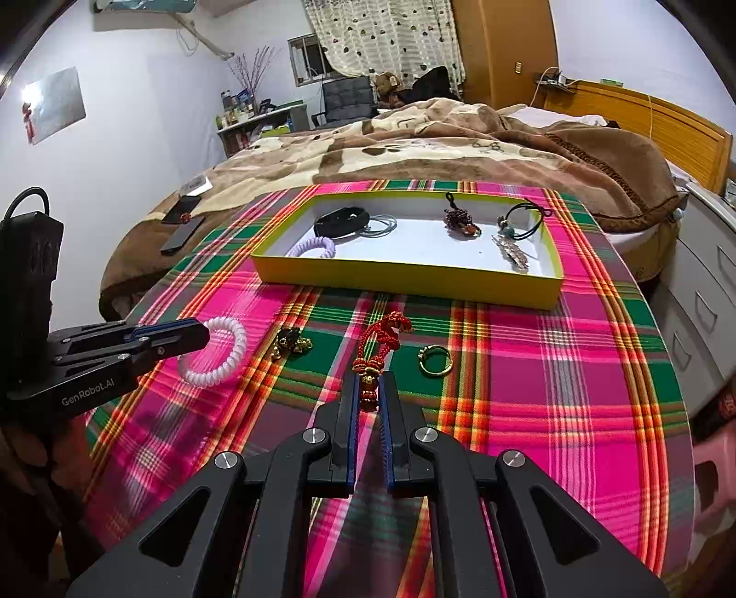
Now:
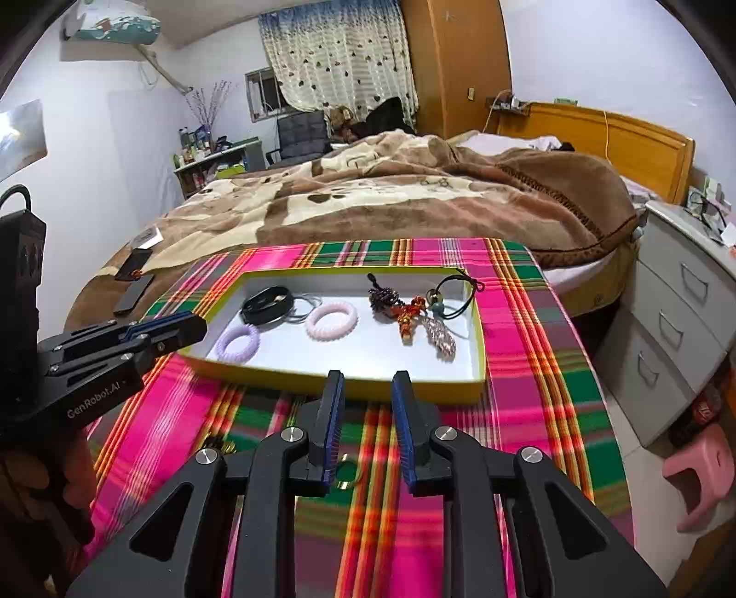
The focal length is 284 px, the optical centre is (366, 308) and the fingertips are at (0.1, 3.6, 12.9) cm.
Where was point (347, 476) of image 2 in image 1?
[436, 365]
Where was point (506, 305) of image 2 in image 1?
[567, 239]
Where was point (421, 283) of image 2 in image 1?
[491, 210]
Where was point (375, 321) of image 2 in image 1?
[451, 238]
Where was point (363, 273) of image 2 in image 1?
[438, 196]
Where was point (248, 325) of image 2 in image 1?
[322, 237]
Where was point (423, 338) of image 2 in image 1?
[498, 254]
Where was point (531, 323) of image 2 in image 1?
[590, 256]
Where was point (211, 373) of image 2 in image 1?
[282, 279]
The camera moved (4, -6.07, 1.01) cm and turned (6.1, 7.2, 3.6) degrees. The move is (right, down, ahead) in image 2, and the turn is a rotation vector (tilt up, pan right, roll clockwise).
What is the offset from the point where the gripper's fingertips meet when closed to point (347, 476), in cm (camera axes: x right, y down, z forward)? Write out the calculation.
Match in image 1: (436, 365)
Lens distortion: too large to triangulate
Estimated depth ≈ 17.1 cm
Right of the camera ≈ -1.3 cm
Down from the camera ≈ 11.5 cm
From the fingertips = (right, down, depth) - fingertips = (-1.3, 11.5, 17.1) - (0.1, 3.6, 12.9) = (-1.4, 7.9, 4.2) cm
Would the fingertips close on that exact spot? no
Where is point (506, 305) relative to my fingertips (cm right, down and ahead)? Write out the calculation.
Match in image 1: (567, 239)
Lens distortion: too large to triangulate
Estimated depth ≈ 28.6 cm
Right of the camera ≈ 15.5 cm
Down from the camera ≈ -0.4 cm
From the fingertips = (right, down, depth) - fingertips = (15.5, -0.4, 28.6) - (0.1, 3.6, 12.9) = (15.4, -4.0, 15.7) cm
Would the fingertips close on that exact spot? no
